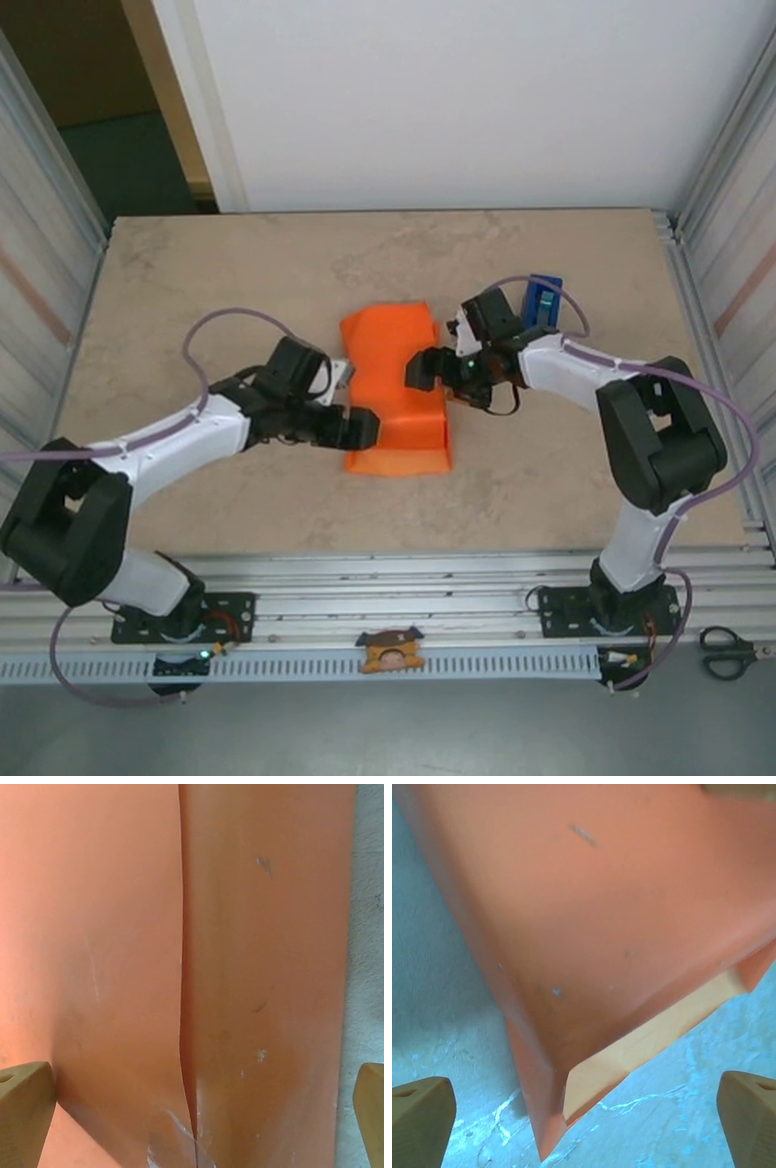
1. left or right for the paper at [267, 920]
(A) right (B) left
(A) right
2. For alignment with the paper at [267, 920], how much vertical motion in the tool frame does the gripper need?
(A) 4.6 centimeters down (B) 4.6 centimeters up
(B) 4.6 centimeters up
